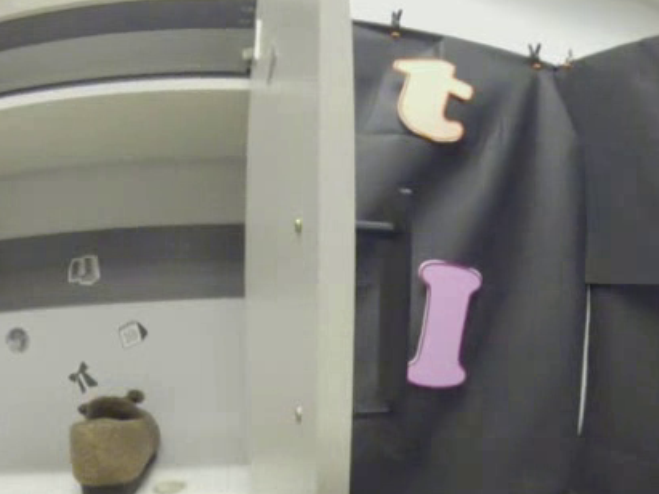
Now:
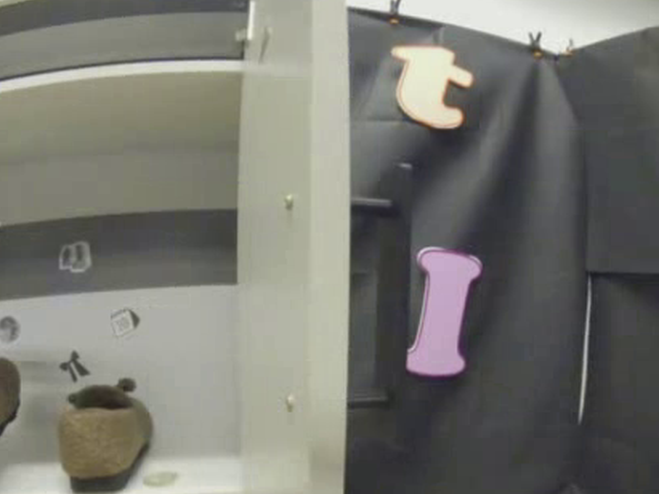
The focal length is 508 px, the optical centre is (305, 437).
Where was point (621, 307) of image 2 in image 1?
[619, 318]
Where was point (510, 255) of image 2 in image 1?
[510, 268]
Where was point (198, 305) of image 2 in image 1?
[204, 318]
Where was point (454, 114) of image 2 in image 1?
[455, 128]
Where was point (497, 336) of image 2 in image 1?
[498, 347]
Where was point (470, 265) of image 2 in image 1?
[471, 278]
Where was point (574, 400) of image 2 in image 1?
[574, 410]
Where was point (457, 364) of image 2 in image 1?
[458, 376]
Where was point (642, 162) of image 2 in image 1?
[640, 174]
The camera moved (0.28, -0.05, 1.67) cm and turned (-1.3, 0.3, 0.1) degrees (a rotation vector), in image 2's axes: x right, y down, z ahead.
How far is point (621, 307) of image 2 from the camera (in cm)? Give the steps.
In image 1: (619, 318)
Lens distortion: too large to triangulate
Estimated depth: about 90.7 cm
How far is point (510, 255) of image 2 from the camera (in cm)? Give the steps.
In image 1: (510, 268)
Lens distortion: too large to triangulate
Estimated depth: about 96.7 cm
